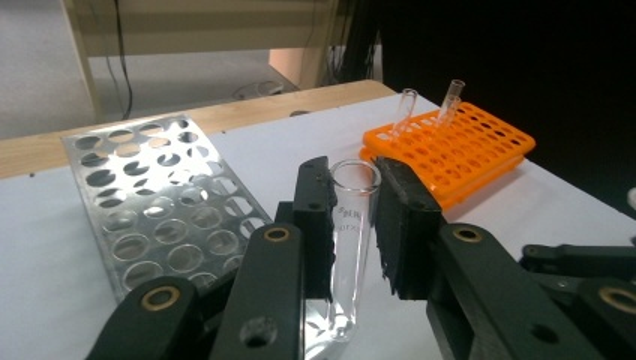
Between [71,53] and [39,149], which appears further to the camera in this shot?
[71,53]

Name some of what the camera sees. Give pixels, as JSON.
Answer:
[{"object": "glass tube", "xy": [350, 240]}]

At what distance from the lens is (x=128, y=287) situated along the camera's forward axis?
173 millimetres

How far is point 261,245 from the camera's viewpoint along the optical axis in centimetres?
6.9

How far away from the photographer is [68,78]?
1.753 m

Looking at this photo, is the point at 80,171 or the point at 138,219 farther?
the point at 80,171

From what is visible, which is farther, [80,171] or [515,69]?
[515,69]

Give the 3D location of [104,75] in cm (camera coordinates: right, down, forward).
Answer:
(-99.1, -48.5, 150.0)

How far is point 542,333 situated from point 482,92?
49.27 inches

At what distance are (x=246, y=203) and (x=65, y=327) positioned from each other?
0.147 metres

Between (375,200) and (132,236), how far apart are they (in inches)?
6.55

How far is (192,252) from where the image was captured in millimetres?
196

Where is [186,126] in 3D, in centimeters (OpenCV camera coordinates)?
(-11.8, -4.8, 29.3)

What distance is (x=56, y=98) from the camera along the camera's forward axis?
5.237 feet

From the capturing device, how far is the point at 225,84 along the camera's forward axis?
1.995 meters

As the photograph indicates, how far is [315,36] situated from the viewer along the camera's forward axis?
1708 millimetres

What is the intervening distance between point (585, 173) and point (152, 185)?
111.0 cm

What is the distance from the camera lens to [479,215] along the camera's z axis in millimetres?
388
